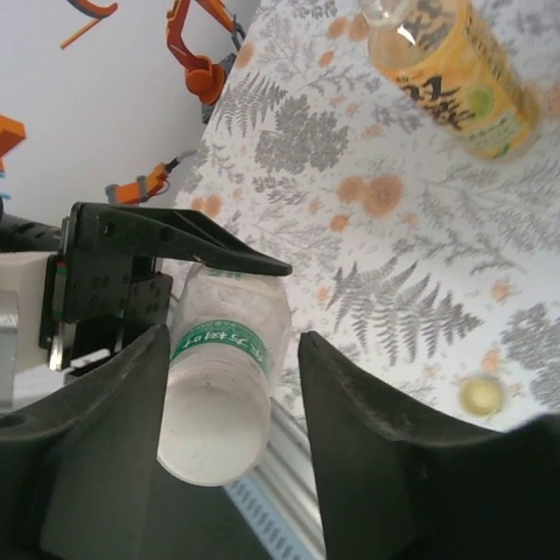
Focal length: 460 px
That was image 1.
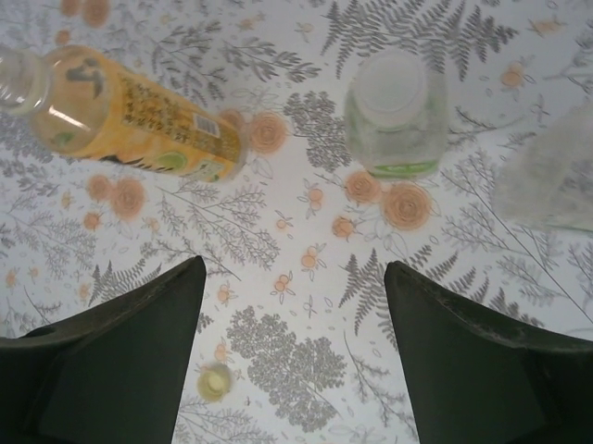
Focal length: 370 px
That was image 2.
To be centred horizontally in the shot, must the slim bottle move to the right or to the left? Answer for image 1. Left.
